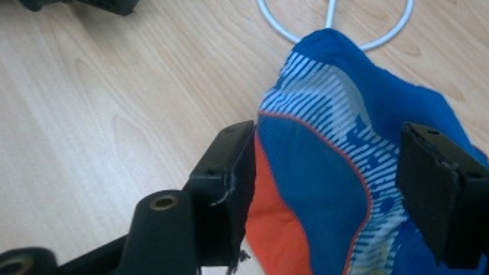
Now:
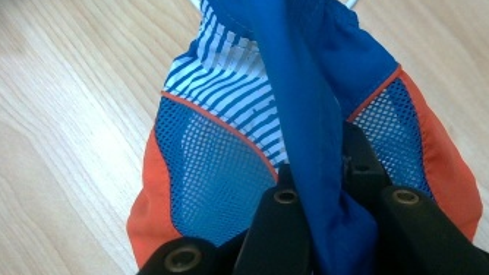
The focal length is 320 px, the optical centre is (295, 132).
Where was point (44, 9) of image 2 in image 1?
[155, 31]
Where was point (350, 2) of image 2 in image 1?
[400, 24]
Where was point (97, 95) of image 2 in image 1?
[196, 98]
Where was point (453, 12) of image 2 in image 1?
[487, 31]
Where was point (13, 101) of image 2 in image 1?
[131, 102]
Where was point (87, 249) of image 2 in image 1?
hidden
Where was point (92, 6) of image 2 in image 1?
[192, 28]
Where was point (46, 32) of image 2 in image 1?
[156, 49]
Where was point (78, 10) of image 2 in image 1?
[180, 32]
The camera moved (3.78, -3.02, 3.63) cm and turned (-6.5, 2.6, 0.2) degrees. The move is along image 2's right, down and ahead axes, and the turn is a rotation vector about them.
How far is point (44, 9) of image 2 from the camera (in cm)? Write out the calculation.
Same point in image 1: (155, 31)
Lens distortion: small
With the camera's turn undone = (155, 31) rotated by (6.5, -2.6, -0.2) degrees = (130, -13)
Disparity in x = 130 - 44 = 86 px
Pixels from centre = 130 - 295 = -165 px
Depth = (focal length * move right - pixels from centre * move ahead) / disparity = (320 * 3.78 - (-165) * 3.63) / 86 = (1209.6 - (-598.95)) / 86 = 1808.55 / 86 = 21.0 cm
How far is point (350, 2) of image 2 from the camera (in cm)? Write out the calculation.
Same point in image 1: (400, 24)
Lens distortion: small
With the camera's turn undone = (400, 24) rotated by (6.5, -2.6, -0.2) degrees = (388, -17)
Disparity in x = 388 - 350 = 38 px
Pixels from centre = 388 - 295 = 93 px
Depth = (focal length * move right - pixels from centre * move ahead) / disparity = (320 * 3.78 - 93 * 3.63) / 38 = (1209.6 - 337.59) / 38 = 872.01 / 38 = 22.9 cm
